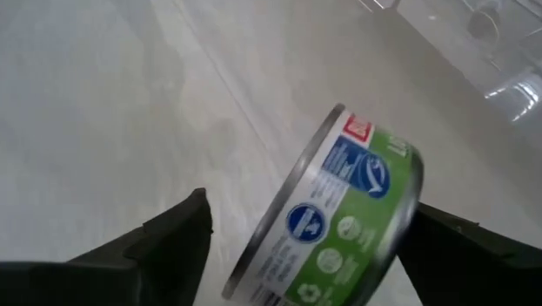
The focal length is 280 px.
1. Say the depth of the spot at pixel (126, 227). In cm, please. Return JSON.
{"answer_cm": 15.1}
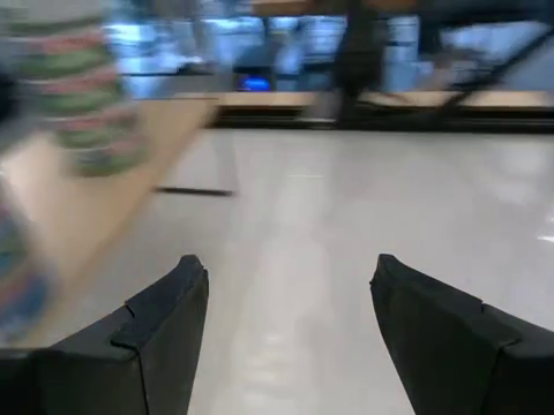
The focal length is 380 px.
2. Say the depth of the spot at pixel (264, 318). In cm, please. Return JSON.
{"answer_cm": 38.9}
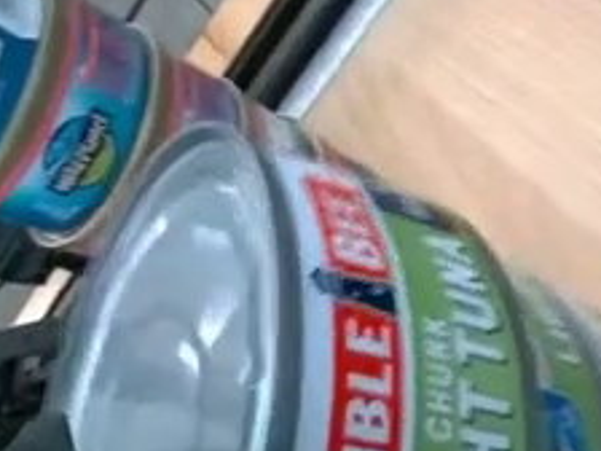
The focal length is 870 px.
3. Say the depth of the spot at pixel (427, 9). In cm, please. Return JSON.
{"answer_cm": 40.1}
